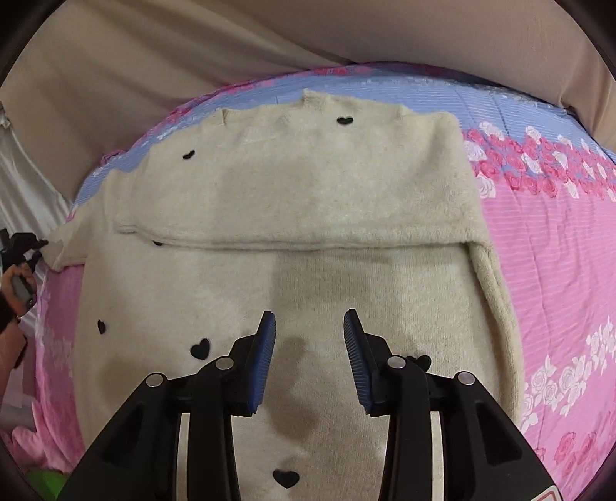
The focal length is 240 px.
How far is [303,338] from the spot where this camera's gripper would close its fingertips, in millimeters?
39

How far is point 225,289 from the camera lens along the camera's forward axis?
0.19 m

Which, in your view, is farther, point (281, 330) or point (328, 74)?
point (328, 74)

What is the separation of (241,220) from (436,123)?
251 millimetres

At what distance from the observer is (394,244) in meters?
0.18

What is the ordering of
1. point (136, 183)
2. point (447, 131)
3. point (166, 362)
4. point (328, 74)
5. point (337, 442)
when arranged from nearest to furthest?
point (337, 442)
point (166, 362)
point (447, 131)
point (136, 183)
point (328, 74)

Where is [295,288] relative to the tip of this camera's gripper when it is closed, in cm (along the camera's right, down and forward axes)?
(-1.2, -1.4, 5.0)

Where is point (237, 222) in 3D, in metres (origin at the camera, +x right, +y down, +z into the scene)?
(-0.068, -0.035, 0.215)

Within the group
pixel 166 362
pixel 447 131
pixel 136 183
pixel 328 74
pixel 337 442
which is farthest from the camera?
pixel 328 74

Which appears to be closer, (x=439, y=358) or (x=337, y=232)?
(x=439, y=358)

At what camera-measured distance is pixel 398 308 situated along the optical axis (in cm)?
15.8

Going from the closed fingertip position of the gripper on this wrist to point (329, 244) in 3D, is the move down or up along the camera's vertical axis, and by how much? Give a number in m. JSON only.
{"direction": "up", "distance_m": 0.048}

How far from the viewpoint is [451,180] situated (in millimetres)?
188

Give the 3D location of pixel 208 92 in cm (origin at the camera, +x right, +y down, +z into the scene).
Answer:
(-23.1, -37.8, 40.6)

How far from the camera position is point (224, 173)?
0.25 meters

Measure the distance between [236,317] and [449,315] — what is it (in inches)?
6.34

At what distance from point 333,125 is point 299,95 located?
0.363ft

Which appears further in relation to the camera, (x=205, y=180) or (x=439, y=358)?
(x=205, y=180)

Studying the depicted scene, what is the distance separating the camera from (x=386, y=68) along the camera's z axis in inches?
12.64

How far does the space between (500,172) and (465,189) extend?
8.2 centimetres

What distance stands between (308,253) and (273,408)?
0.400 ft

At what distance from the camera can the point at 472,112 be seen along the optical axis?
0.751 ft

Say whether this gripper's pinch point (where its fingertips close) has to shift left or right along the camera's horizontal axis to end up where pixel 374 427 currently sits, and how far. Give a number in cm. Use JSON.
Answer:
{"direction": "right", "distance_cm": 4.3}

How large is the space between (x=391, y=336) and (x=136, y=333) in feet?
0.78

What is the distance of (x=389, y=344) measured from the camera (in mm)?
149

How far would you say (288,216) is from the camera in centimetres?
20.7

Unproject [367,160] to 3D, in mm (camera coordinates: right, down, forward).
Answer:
(57, -97, 216)
